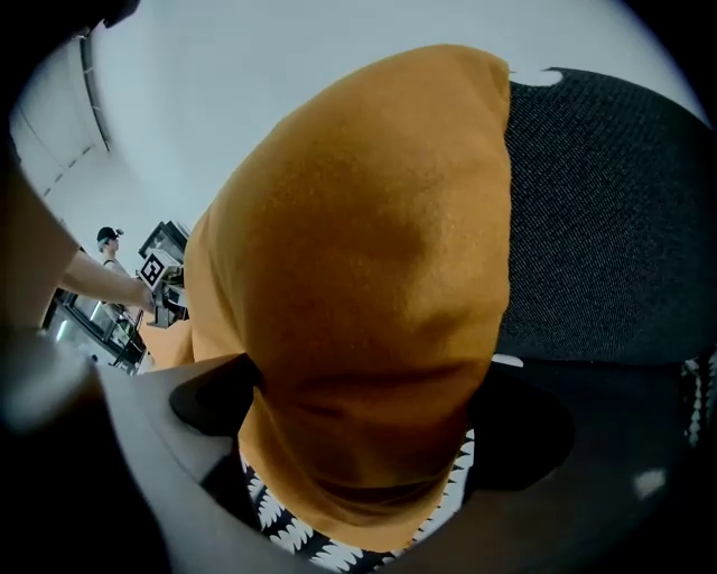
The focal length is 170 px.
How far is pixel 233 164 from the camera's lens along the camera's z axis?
0.952 feet

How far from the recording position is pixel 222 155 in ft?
0.92
